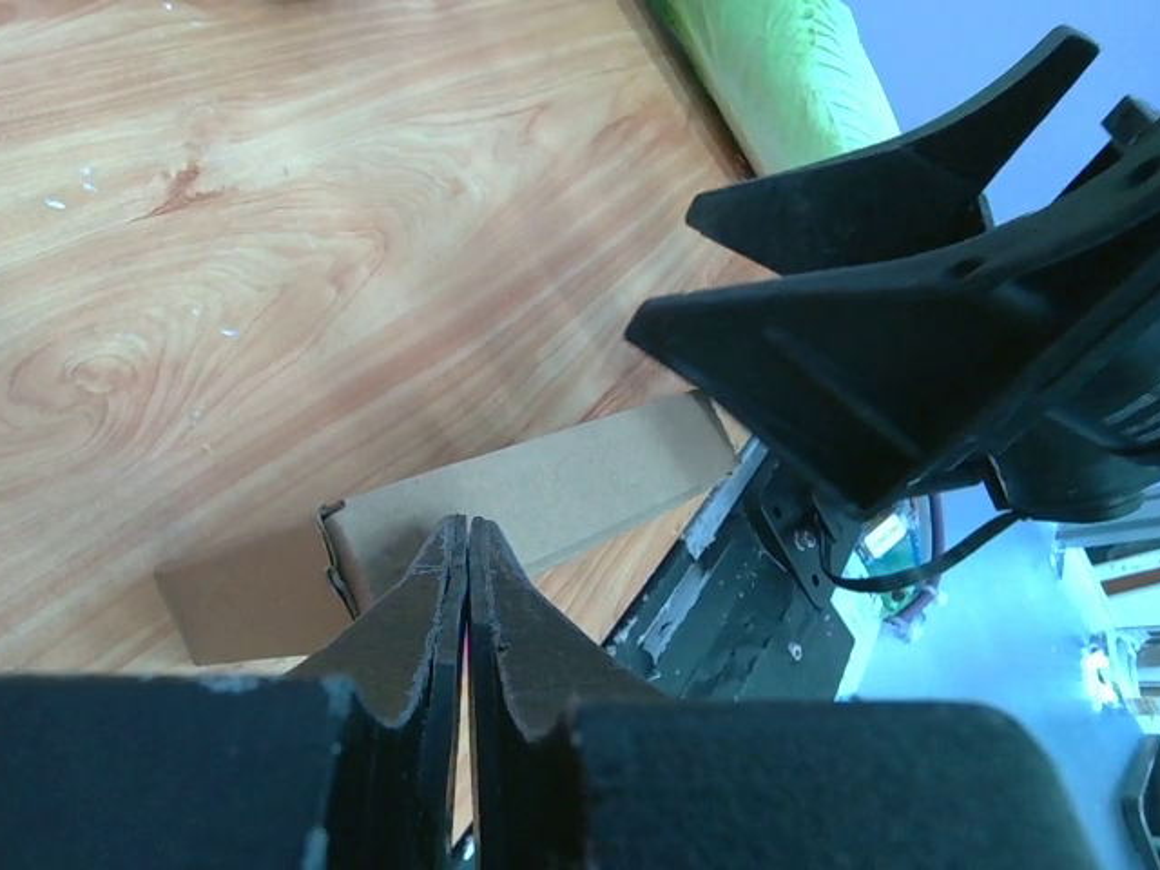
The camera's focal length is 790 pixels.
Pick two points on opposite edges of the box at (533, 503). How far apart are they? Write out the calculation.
Physical size ≈ 15.0 cm
Endpoints: (179, 628), (728, 435)
Size in the image = √((728 - 179)² + (628 - 435)²) = 582 px
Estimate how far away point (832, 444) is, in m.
0.203
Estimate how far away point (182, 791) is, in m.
0.030
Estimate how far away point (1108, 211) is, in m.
0.147
